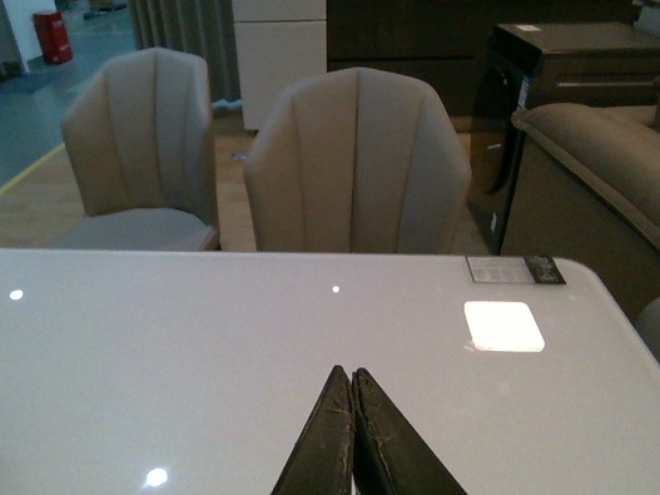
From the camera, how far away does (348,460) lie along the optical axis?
0.243 feet

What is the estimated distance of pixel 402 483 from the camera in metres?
0.068

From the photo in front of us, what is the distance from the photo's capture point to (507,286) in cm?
76.2

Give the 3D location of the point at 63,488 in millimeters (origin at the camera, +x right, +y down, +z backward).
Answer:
(-257, 232, -455)

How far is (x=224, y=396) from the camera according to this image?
1.845 feet

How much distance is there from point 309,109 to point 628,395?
73.8cm

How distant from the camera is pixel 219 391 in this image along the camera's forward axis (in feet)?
1.864

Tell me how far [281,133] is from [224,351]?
0.519m

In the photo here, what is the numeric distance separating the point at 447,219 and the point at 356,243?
0.220 metres

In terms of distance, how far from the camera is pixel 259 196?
99.8 centimetres

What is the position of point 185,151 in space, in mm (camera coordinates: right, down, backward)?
(-381, -254, -1313)

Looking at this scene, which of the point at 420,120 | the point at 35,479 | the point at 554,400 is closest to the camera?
the point at 35,479

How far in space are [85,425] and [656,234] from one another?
1142 mm

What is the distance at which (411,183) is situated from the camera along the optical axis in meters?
1.049

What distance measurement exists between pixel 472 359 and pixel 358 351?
0.467 ft

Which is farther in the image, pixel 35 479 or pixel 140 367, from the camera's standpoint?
pixel 140 367

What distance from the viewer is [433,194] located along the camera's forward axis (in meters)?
1.020

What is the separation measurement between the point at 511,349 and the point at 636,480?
7.77 inches

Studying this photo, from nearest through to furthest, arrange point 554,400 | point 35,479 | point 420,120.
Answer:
point 35,479, point 554,400, point 420,120

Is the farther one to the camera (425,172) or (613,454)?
(425,172)

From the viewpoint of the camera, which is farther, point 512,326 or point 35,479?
point 512,326

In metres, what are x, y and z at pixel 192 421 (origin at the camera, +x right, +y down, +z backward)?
(-0.150, 0.190, -0.529)

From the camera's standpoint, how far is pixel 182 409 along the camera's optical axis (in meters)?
0.544
